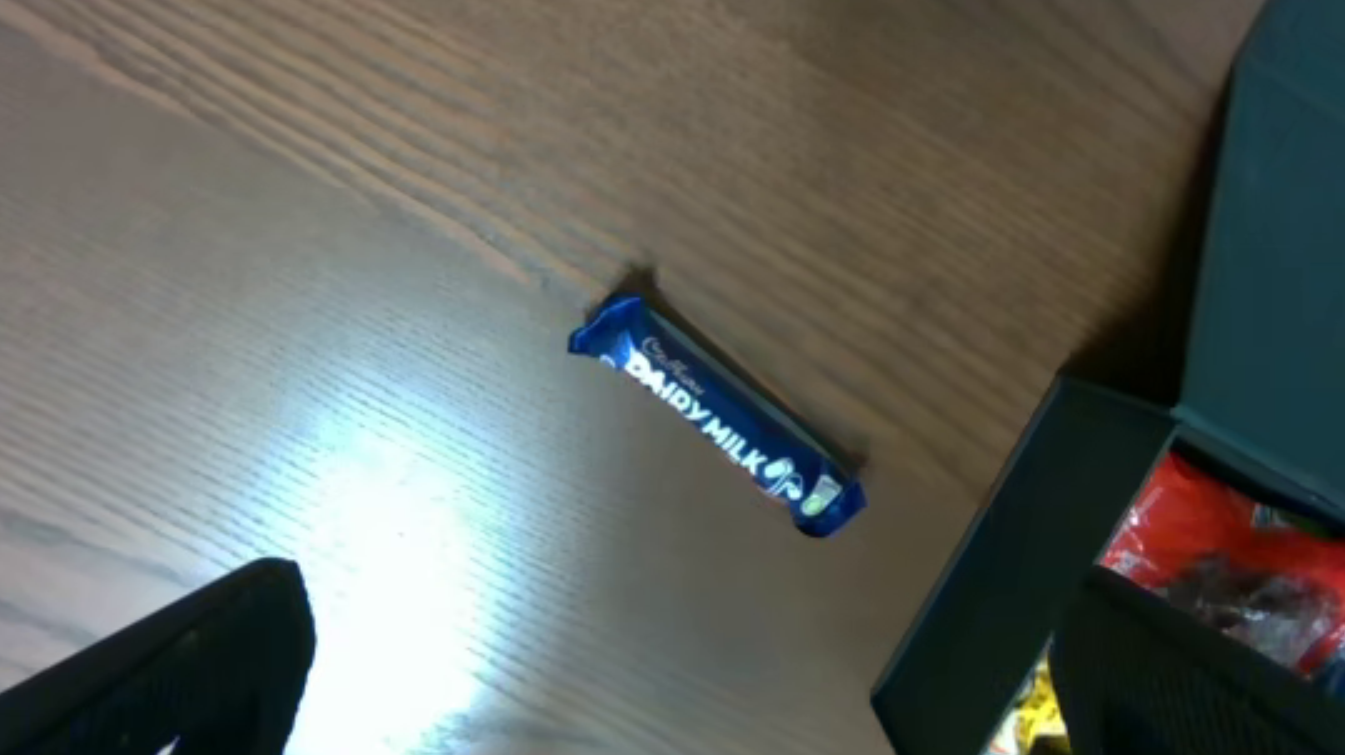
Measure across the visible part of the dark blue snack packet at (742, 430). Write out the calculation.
Physical size ≈ 14.0 cm
Edge pixels: (596, 316), (850, 514)
Size in the image = √((850 - 596)² + (514 - 316)²) = 322 px
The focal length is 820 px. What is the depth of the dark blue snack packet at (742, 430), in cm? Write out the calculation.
Distance = focal length × physical size / size in the image = 820 × 14.0 / 322 = 35.7 cm
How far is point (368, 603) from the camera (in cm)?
36.9
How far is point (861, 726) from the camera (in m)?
0.390
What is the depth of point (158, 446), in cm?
35.4
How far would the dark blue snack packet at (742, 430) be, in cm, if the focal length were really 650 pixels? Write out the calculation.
Distance = focal length × physical size / size in the image = 650 × 14.0 / 322 = 28.3 cm
